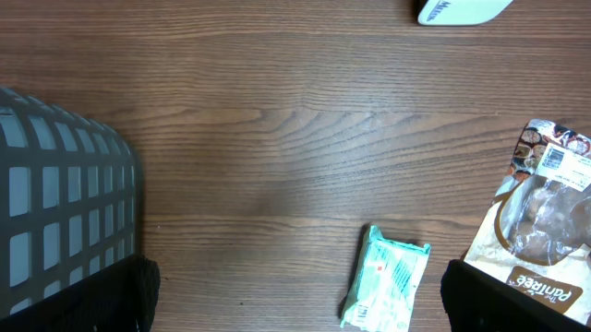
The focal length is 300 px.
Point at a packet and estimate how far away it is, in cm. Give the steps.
Position in the image: (392, 261)
Edges: (355, 275), (415, 292)
Apparent size = √((415 - 355)² + (292 - 275)²) = 62 px
Real size ≈ 6.7 cm
Depth = focal length · real size / apparent size = 300 · 6.7 / 62 = 32.4 cm
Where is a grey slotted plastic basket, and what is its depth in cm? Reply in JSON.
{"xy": [68, 160], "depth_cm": 19.4}
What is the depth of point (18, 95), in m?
0.185
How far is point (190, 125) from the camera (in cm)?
34.2
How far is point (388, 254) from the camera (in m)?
0.324
